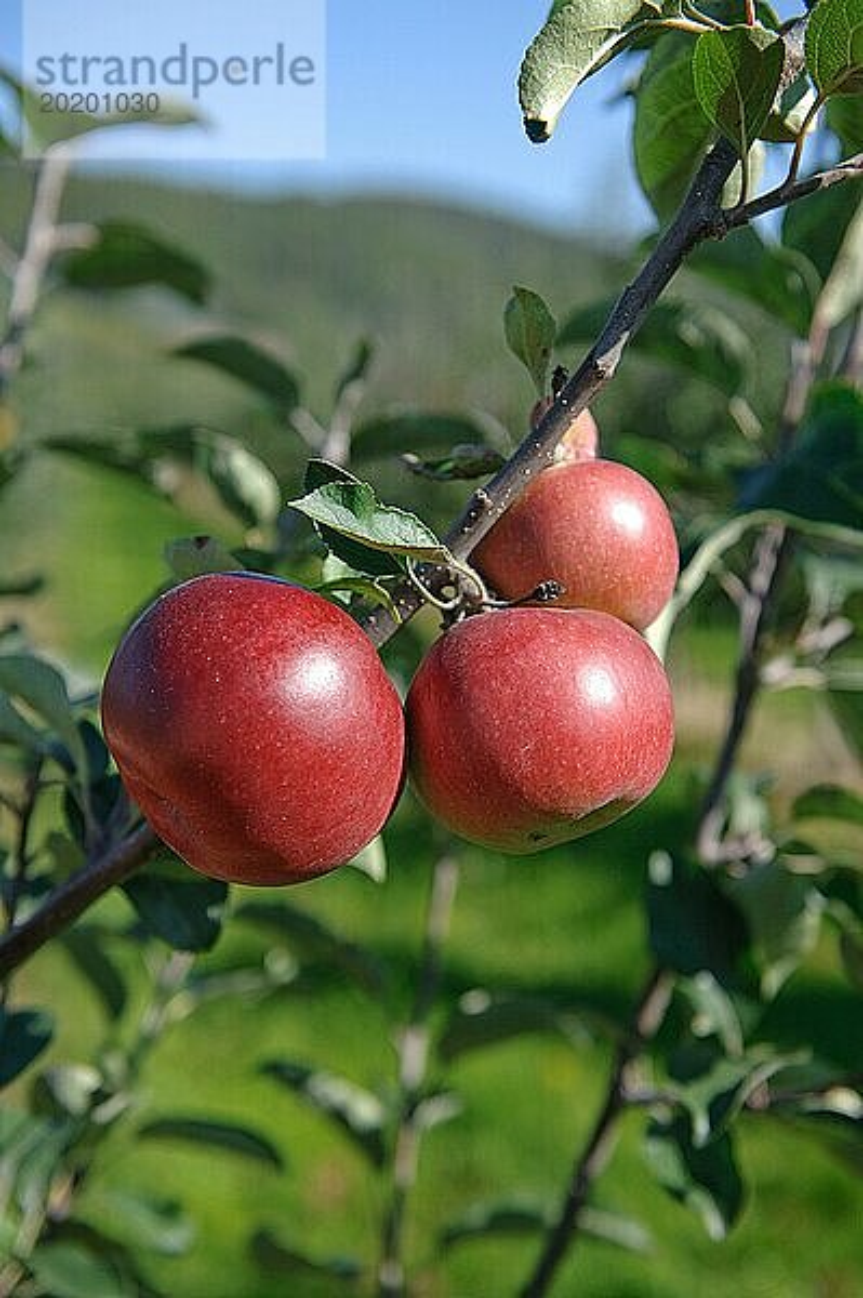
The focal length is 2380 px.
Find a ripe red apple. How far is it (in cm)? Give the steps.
Location: (254, 727)
Endpoints: (161, 598), (347, 859)
Size in the image = sqrt((347 - 161)^2 + (859 - 598)^2) = 320 px
Real size: about 7.7 cm
Depth = focal length * real size / size in the image = 2380 * 7.7 / 320 = 57.3 cm
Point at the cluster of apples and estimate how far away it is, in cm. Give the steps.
Location: (470, 725)
Endpoints: (124, 773), (669, 595)
Size in the image = sqrt((669 - 124)^2 + (773 - 595)^2) = 573 px
Real size: about 14.1 cm
Depth = focal length * real size / size in the image = 2380 * 14.1 / 573 = 58.6 cm
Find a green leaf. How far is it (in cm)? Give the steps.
Location: (539, 1223)
Endpoints: (444, 1227), (649, 1234)
Size in the image = sqrt((649 - 444)^2 + (1234 - 1227)^2) = 205 px
Real size: about 8.3 cm
Depth = focal length * real size / size in the image = 2380 * 8.3 / 205 = 96.4 cm
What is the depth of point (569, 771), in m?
0.590
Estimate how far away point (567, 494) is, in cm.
61.9
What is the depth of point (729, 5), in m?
0.666
